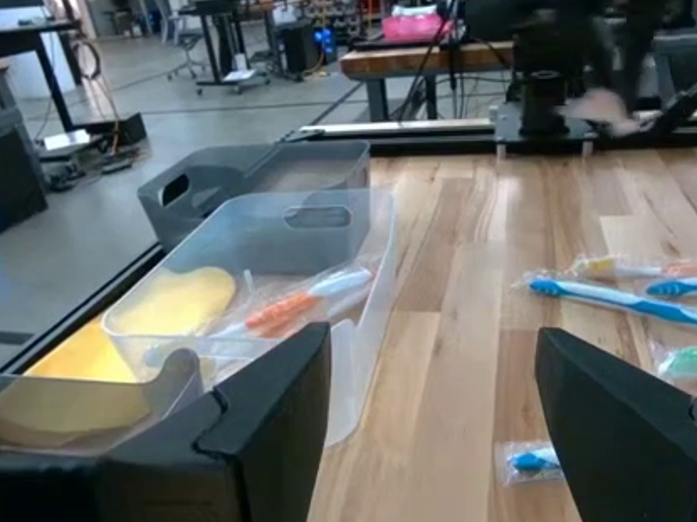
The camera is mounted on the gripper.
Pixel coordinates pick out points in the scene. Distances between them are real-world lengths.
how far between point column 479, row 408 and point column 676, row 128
54.5 cm
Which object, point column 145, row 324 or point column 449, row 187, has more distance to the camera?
Point column 449, row 187
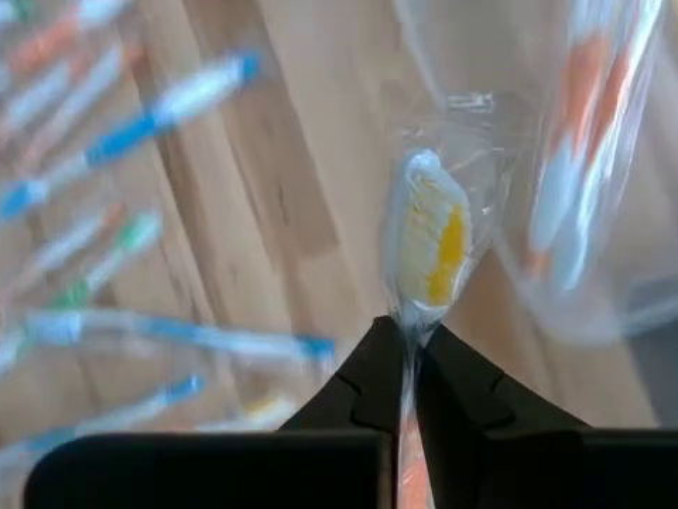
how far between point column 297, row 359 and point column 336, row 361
2.4 cm
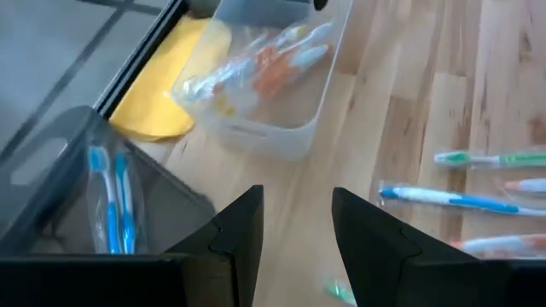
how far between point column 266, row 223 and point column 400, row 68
24.7 cm
